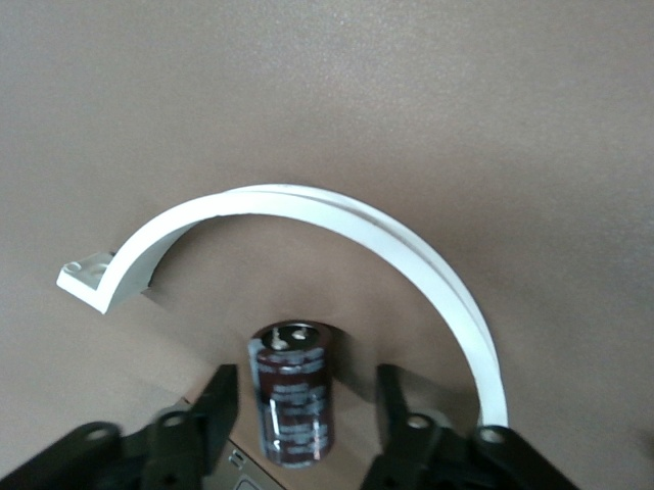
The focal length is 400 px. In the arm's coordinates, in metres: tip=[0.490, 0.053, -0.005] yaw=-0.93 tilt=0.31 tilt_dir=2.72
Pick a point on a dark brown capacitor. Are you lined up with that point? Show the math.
Dark brown capacitor: pixel (291, 393)
Spot straight below the gripper: (305, 398)
Gap right in the picture ~ 0.006 m, after correcting for the viewing angle (in raw pixels, the point is left of the landing spot)
Gap up in the picture ~ 0.021 m
Picture right, in the arm's axes = (cos(yaw), sin(yaw)) = (cos(-0.93), sin(-0.93)) = (0.598, -0.802)
Picture up, in the arm's axes = (-sin(yaw), cos(yaw)) = (0.802, 0.598)
Move = gap right * picture right + gap up * picture up = 0.006 * (0.598, -0.802) + 0.021 * (0.802, 0.598) = (0.020, 0.008) m
Target = tip + move = (0.490, 0.053) + (0.020, 0.008) = (0.510, 0.061) m
Distance to move = sqrt(0.020**2 + 0.008**2) = 0.022 m
Lined up (within 0.02 m)? 0.022 >= 0.02, so no
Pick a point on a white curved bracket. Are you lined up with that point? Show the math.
White curved bracket: pixel (307, 208)
Spot straight below the gripper: (305, 398)
Gap right in the picture ~ 0.012 m
Gap up in the picture ~ 0.083 m
Picture right, in the arm's axes = (cos(yaw), sin(yaw)) = (cos(-0.93), sin(-0.93)) = (0.598, -0.802)
Picture up, in the arm's axes = (-sin(yaw), cos(yaw)) = (0.802, 0.598)
Move = gap right * picture right + gap up * picture up = 0.012 * (0.598, -0.802) + 0.083 * (0.802, 0.598) = (0.074, 0.040) m
Target = tip + move = (0.490, 0.053) + (0.074, 0.040) = (0.564, 0.093) m
Distance to move = sqrt(0.074**2 + 0.040**2) = 0.084 m
Lined up (within 0.02 m)? 0.084 >= 0.02, so no
